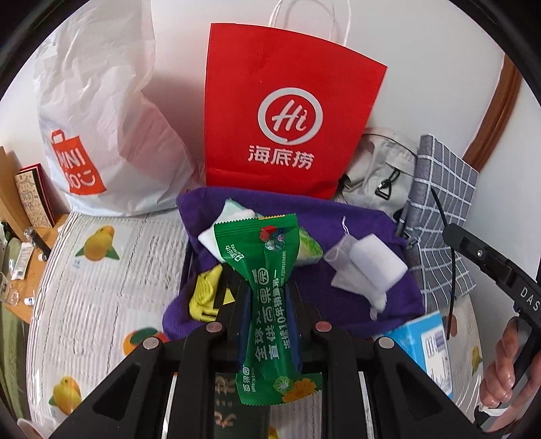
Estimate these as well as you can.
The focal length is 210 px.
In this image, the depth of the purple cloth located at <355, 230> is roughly 343 millimeters.
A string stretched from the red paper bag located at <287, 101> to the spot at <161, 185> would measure 203 millimeters.
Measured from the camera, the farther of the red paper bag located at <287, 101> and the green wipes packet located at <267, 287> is the red paper bag.
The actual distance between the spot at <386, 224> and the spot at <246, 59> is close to 337 millimeters.
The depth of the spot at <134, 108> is 156 millimeters.
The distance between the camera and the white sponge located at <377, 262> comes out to 254 millimeters.
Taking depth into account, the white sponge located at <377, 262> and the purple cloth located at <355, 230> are 100 millimeters apart.
